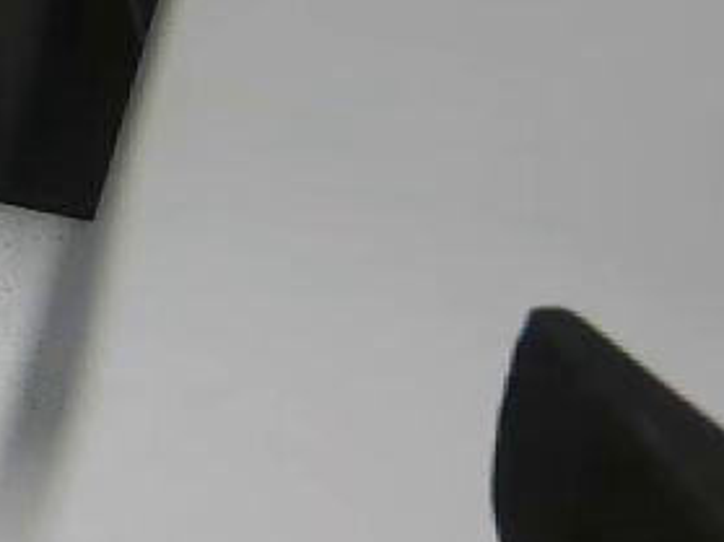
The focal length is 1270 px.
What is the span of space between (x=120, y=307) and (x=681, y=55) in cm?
23.8

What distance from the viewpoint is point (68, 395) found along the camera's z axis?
372mm

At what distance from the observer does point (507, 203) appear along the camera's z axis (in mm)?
441

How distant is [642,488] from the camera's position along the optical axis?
9.7 centimetres

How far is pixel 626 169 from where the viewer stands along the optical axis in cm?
45.8

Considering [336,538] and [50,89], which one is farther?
[50,89]

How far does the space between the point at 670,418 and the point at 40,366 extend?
298mm

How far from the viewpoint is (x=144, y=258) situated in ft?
1.32

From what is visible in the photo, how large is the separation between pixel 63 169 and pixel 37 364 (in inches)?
2.75

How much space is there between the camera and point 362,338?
0.40m

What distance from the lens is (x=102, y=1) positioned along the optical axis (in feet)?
1.40

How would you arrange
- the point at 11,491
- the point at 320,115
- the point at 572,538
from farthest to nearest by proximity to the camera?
the point at 320,115, the point at 11,491, the point at 572,538

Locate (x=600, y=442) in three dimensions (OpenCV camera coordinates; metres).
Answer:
(0.018, 0.013, 0.104)

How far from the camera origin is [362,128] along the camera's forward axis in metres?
0.45

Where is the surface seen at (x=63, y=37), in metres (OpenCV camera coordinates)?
(-0.102, -0.080, 0.425)

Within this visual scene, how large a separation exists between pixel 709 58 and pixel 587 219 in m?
0.10

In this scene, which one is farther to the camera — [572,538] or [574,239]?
[574,239]

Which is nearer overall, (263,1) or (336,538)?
(336,538)

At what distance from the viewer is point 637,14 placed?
50.2 centimetres

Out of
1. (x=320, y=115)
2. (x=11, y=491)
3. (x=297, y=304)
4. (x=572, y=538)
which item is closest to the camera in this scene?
(x=572, y=538)

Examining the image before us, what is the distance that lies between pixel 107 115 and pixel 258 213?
2.46 inches

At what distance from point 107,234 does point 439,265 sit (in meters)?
0.11

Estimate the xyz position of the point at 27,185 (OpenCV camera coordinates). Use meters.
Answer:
(-0.108, -0.027, 0.403)
